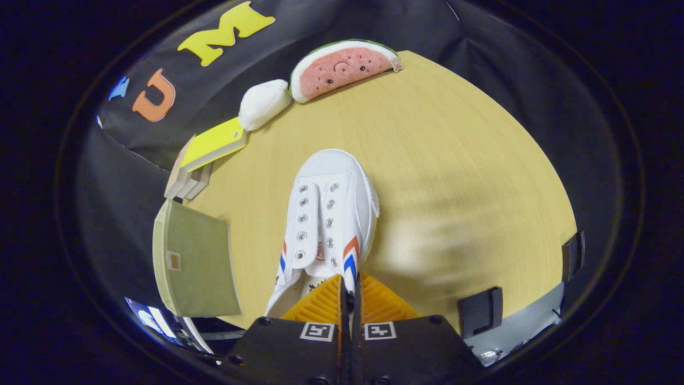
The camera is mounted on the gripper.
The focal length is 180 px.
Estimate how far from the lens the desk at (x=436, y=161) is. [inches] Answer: approx. 8.6 in
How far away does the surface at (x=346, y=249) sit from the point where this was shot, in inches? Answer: approx. 5.2 in
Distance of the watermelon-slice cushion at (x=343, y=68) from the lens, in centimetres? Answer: approx. 31.8 cm
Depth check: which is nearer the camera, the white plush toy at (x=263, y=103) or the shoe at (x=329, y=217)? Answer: the shoe
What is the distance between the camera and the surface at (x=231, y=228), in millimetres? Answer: approx. 371 mm
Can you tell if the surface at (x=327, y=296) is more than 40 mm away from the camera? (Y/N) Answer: Y
